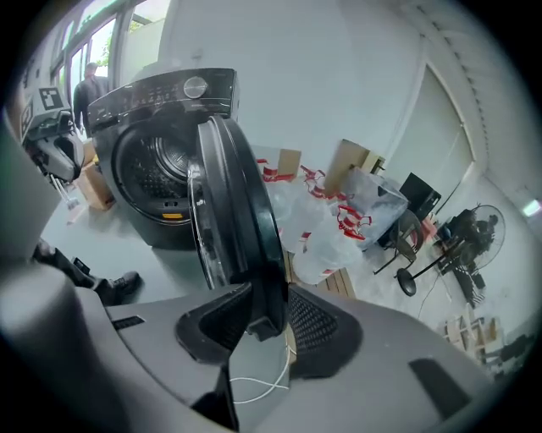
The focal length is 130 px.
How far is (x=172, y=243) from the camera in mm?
681

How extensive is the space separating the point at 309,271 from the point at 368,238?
3.271ft

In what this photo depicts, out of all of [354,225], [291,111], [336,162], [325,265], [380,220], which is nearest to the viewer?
[354,225]

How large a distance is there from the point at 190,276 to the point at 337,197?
124.5 cm

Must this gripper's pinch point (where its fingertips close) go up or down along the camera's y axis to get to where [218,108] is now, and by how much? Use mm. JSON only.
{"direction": "up", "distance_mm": 391}

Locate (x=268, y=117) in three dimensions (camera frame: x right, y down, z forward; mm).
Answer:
(-19, -857, 911)

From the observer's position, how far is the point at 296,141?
41.80 inches

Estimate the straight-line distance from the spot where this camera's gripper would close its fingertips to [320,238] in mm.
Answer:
625

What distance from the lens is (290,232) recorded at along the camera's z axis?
87.0 cm

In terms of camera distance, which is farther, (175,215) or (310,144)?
(310,144)

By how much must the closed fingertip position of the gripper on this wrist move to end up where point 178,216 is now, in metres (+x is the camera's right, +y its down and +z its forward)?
(-0.466, -0.065, 0.461)

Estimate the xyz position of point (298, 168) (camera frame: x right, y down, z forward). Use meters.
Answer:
(0.283, -0.498, 1.200)

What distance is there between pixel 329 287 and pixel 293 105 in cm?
150.2

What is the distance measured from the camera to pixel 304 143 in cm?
107.2

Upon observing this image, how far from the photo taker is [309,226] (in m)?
0.789

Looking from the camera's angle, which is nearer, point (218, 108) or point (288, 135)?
point (218, 108)

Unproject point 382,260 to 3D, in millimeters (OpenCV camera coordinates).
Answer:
(1574, 600, 1382)

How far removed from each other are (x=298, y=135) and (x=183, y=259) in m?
1.349

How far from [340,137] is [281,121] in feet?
1.959

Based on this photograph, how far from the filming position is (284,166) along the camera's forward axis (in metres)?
1.165

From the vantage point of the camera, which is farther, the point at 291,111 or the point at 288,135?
the point at 288,135

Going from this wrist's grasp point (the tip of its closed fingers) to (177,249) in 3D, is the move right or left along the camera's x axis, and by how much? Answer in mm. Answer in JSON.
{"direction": "left", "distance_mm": 620}

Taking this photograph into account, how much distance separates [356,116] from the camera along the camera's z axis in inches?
33.52

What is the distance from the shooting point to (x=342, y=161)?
3.851 ft

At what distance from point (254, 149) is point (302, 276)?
3.289 ft

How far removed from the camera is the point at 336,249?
1.856ft

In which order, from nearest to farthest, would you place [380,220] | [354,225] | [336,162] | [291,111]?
[354,225], [291,111], [380,220], [336,162]
